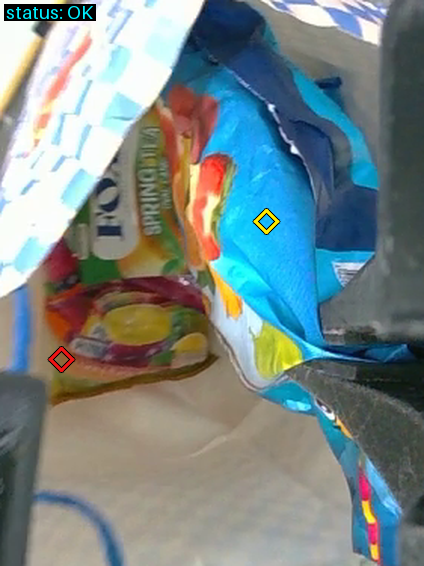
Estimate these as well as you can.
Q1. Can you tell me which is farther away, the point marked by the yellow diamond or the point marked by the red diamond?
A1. the point marked by the red diamond

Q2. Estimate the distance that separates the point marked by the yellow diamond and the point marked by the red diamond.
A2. around 313 mm

